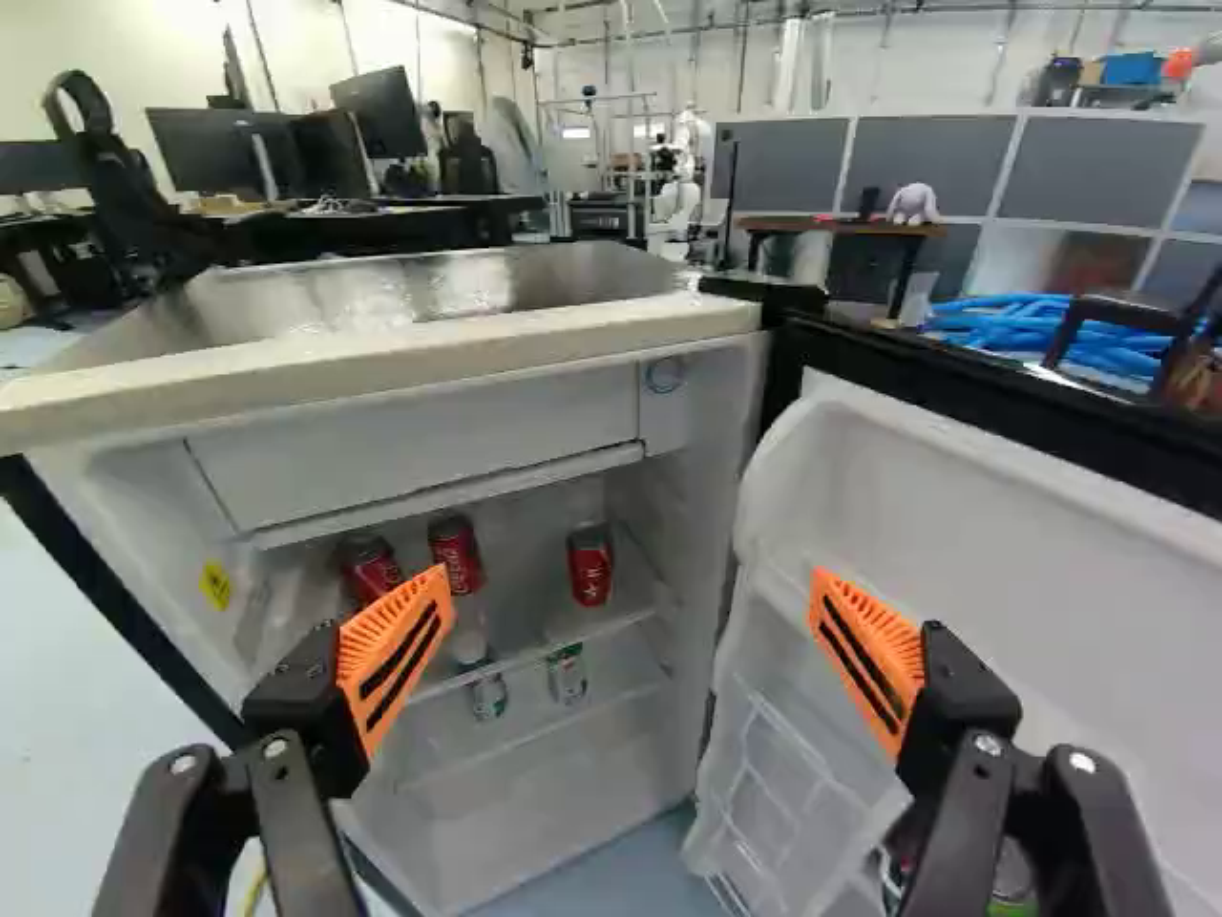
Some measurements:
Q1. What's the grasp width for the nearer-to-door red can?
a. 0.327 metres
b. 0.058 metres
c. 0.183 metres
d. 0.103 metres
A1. b. 0.058 metres

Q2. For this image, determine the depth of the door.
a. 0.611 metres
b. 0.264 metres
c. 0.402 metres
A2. b. 0.264 metres

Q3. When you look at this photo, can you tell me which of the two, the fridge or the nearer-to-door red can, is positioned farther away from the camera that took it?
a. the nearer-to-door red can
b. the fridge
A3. a. the nearer-to-door red can

